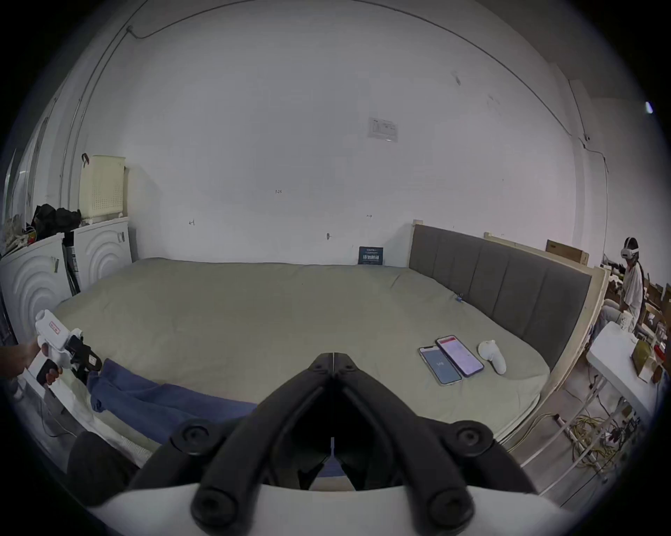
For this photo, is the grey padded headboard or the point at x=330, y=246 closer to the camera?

the grey padded headboard

